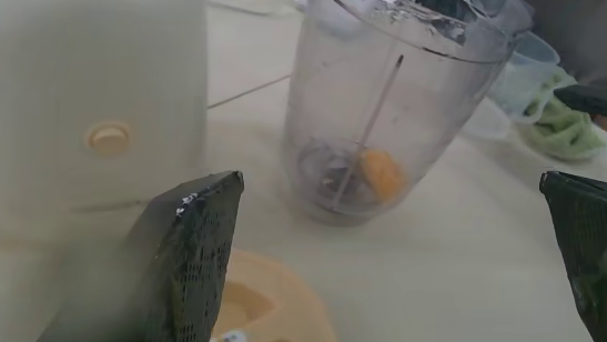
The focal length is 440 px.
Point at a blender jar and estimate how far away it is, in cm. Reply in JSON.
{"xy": [401, 56], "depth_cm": 21.9}
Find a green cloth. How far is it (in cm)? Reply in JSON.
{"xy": [564, 133], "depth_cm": 50.4}
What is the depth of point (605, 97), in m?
0.413
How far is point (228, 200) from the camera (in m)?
0.091
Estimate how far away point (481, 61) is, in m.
0.217
